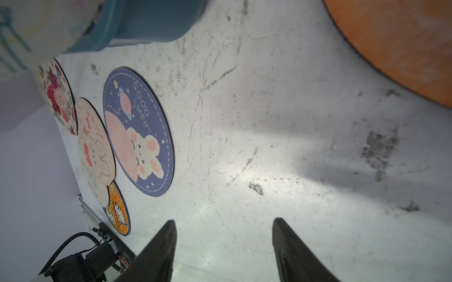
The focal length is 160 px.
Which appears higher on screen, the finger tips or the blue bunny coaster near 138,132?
the blue bunny coaster near 138,132
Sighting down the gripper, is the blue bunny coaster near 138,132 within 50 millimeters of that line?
no
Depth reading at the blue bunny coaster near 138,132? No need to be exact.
227 millimeters
